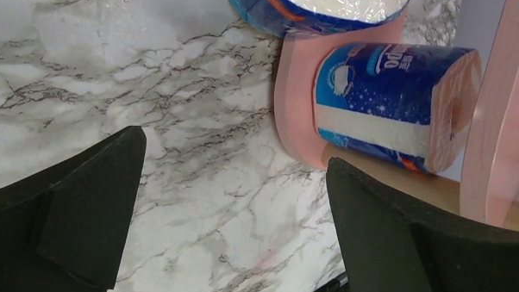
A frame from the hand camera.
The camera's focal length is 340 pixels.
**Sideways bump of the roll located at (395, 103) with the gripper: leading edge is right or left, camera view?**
right

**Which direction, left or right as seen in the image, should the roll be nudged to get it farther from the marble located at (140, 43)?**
right

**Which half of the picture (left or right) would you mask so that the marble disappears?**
left

